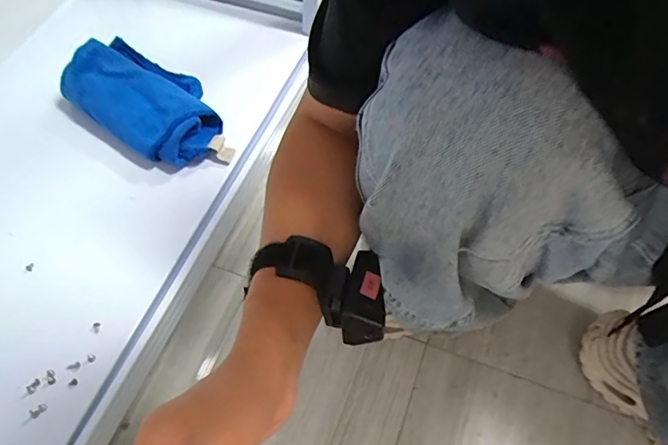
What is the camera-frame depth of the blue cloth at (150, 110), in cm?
60.7
